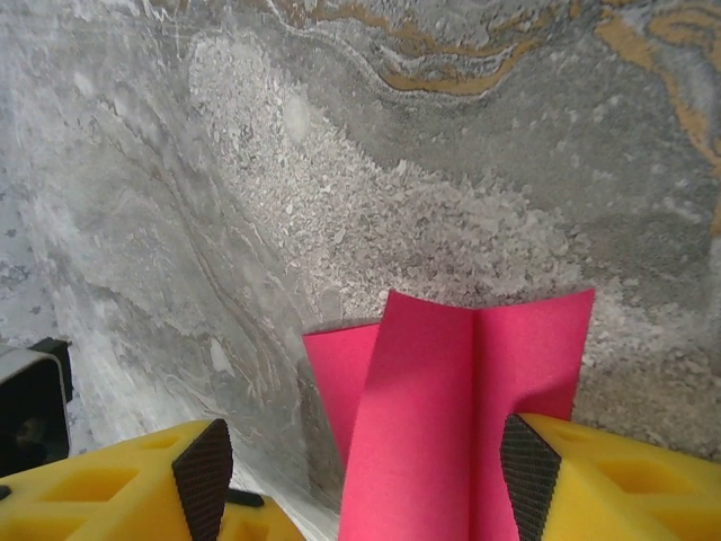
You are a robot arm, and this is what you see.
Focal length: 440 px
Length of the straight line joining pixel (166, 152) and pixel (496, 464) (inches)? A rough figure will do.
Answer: 7 in
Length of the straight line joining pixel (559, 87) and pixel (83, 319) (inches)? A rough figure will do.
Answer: 19 in
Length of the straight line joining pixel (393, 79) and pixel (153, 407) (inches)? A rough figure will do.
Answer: 12 in
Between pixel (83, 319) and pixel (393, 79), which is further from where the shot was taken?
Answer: Pixel (83, 319)
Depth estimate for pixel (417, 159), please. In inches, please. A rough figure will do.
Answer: 4 in
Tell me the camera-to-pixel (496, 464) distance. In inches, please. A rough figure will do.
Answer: 4 in
